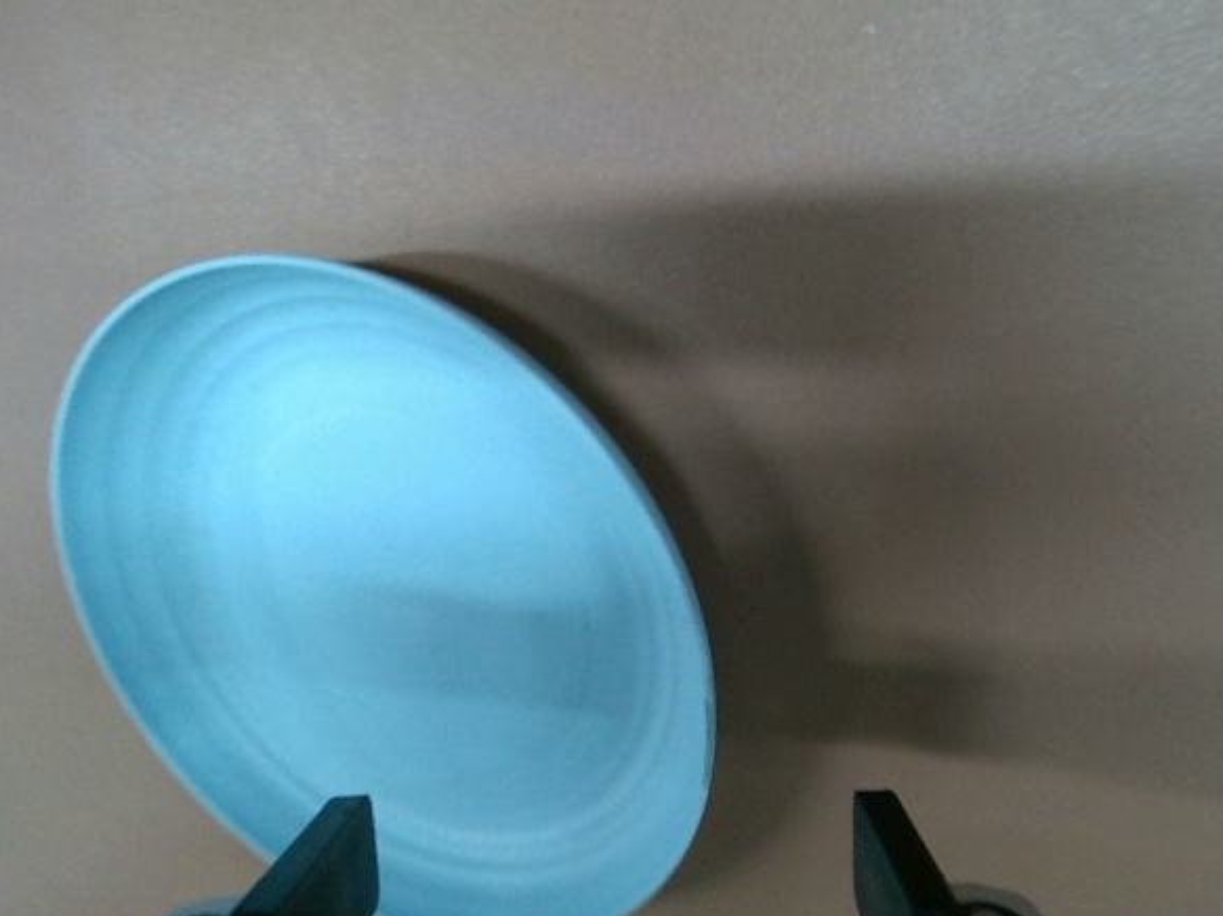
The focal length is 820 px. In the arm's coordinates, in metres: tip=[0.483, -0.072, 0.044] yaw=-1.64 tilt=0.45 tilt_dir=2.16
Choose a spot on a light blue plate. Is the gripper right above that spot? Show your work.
Light blue plate: pixel (368, 566)
Spot straight below the gripper: (690, 682)
Offset right in the image: about -0.098 m
Offset up in the image: about 0.015 m
Image right, in the arm's axes = (cos(yaw), sin(yaw)) = (cos(-1.64), sin(-1.64)) = (-0.069, -0.998)
Image up, in the arm's axes = (-sin(yaw), cos(yaw)) = (0.998, -0.069)
Move = offset right * image right + offset up * image up = -0.098 * (-0.069, -0.998) + 0.015 * (0.998, -0.069) = (0.022, 0.097) m
New position = tip + move = (0.483, -0.072) + (0.022, 0.097) = (0.505, 0.025) m
Distance to move = sqrt(0.022^2 + 0.097^2) = 0.099 m
Lined up (within 0.02 m)? 0.099 >= 0.02, so no
